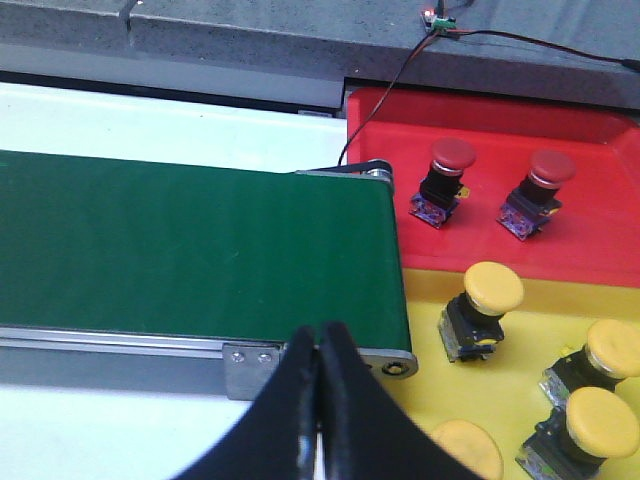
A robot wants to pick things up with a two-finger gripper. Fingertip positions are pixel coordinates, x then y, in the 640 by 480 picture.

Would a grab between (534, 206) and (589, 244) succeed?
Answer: No

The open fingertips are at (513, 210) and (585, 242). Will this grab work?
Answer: No

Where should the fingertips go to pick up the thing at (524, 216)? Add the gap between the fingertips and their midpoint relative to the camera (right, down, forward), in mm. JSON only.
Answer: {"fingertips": [[506, 176], [573, 204]], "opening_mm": 58, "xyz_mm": [191, -33, 426]}

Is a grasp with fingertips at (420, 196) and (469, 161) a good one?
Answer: Yes

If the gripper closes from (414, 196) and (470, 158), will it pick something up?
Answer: Yes

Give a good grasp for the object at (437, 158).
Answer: [[409, 170], [479, 184]]

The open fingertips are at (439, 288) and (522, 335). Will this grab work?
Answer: Yes

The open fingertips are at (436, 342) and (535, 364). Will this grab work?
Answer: No

